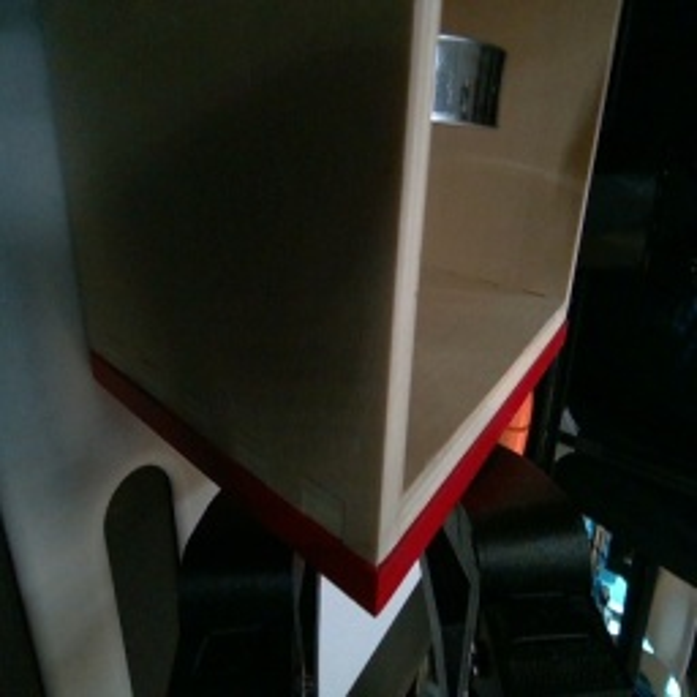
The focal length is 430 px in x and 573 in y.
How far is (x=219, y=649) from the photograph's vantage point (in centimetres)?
6.9

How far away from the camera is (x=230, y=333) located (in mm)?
65

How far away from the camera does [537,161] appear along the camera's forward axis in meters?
0.11

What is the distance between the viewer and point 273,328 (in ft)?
0.20

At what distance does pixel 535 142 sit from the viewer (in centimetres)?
11.3

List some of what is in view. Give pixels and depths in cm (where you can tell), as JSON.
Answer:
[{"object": "cutter", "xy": [469, 80]}, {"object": "drawer", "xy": [477, 303], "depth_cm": 11.5}]

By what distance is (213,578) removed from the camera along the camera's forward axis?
70mm

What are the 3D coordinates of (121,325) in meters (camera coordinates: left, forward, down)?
(0.045, 0.084, -0.004)

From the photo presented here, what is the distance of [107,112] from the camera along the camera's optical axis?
0.07 m

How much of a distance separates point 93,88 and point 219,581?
0.07 metres

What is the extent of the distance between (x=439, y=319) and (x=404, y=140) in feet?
0.21

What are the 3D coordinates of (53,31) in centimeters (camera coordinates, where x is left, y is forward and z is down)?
(5.4, 7.7, -4.4)

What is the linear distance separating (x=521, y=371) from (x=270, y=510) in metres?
0.06

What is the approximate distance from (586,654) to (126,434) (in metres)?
0.10

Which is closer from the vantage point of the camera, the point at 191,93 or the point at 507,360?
the point at 191,93

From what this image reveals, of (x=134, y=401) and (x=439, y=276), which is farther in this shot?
(x=439, y=276)

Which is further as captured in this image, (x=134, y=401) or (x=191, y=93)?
(x=134, y=401)

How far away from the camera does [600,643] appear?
66 millimetres
